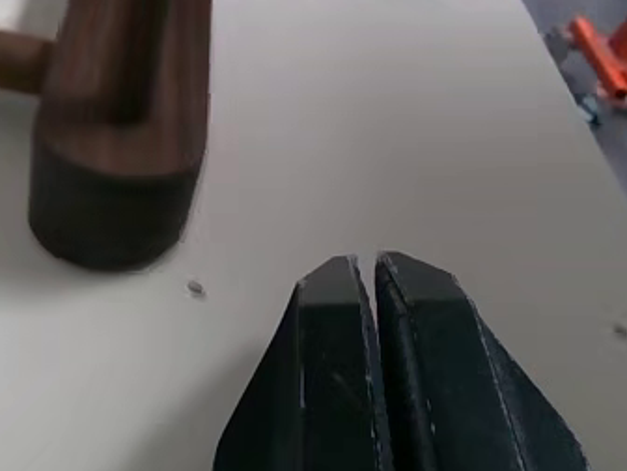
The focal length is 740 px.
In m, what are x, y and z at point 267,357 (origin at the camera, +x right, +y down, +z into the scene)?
(-0.005, 0.013, 0.077)

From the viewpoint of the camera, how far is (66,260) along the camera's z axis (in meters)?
0.108

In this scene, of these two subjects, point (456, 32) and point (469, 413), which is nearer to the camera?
point (469, 413)

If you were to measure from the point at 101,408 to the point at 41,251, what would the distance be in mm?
26

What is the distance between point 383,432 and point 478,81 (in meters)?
0.142

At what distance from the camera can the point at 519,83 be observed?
0.197 m

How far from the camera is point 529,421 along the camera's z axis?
68 mm

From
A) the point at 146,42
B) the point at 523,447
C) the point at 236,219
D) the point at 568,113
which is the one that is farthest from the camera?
the point at 568,113

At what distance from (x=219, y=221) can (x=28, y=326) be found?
0.117 ft

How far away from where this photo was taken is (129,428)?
91 millimetres

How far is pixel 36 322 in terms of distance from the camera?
0.097 m

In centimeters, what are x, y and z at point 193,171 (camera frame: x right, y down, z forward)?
(-1.7, -0.9, 10.4)

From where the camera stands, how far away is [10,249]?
4.13 inches

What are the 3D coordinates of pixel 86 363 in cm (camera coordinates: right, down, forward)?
(-2.9, 1.7, 9.5)

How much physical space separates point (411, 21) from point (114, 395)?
0.143m

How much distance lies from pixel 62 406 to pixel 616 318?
0.099 meters

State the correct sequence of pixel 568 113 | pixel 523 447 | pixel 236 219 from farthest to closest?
1. pixel 568 113
2. pixel 236 219
3. pixel 523 447

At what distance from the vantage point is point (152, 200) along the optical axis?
0.102 m

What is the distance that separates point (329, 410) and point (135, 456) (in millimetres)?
33

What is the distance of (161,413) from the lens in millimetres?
94

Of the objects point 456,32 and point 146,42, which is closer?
point 146,42

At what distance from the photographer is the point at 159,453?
0.090 meters

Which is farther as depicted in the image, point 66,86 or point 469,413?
point 66,86
